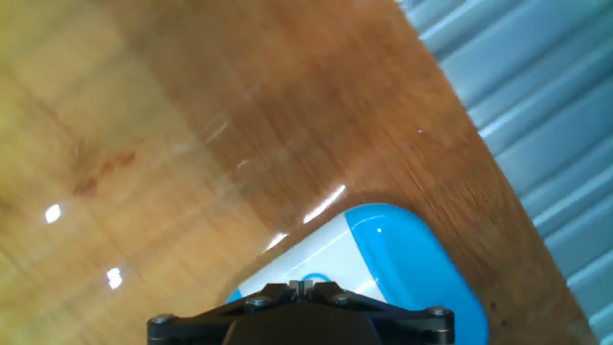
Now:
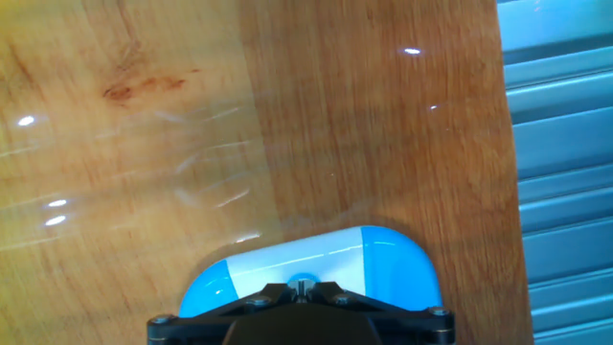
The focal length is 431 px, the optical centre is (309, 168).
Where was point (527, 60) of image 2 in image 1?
[430, 0]
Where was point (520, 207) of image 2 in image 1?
[481, 132]
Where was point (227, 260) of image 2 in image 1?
[241, 284]
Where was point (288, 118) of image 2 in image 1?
[239, 145]
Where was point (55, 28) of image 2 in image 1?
[8, 156]
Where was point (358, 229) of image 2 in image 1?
[342, 215]
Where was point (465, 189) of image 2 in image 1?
[423, 139]
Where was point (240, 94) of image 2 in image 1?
[188, 142]
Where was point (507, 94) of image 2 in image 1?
[424, 38]
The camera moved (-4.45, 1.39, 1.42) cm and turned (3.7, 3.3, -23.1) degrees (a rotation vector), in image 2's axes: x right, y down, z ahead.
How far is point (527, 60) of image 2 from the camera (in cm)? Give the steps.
Same point in image 1: (430, 0)
Lens distortion: small
Without the rotation = (430, 0) rotated by (-3.7, -3.3, 23.1) degrees = (451, 87)
Shift in x = 451 − 527 = -76 px
Pixels from centre = 451 − 309 = 142 px
Depth = (focal length × move right − pixels from centre × move ahead) / shift = (431 × (-4.45) − 142 × 1.42) / (-76) = (-1917.95 − 201.64) / (-76) = -2119.59 / (-76) = 27.9 cm
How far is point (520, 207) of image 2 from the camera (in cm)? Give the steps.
Same point in image 1: (481, 132)
Lens distortion: small
Without the rotation = (481, 132) rotated by (-3.7, -3.3, 23.1) degrees = (449, 224)
Shift in x = 449 − 520 = -71 px
Pixels from centre = 449 − 309 = 140 px
Depth = (focal length × move right − pixels from centre × move ahead) / shift = (431 × (-4.45) − 140 × 1.42) / (-71) = (-1917.95 − 198.8) / (-71) = -2116.75 / (-71) = 29.8 cm
